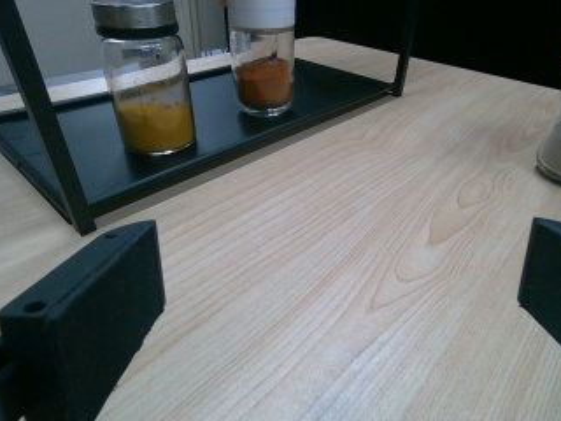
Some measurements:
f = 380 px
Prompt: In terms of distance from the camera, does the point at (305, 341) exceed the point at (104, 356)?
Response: Yes.

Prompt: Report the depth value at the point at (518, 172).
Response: 34 cm.

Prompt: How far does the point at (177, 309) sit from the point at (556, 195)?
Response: 31 cm.

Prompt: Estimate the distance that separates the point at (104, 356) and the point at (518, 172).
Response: 37 cm.

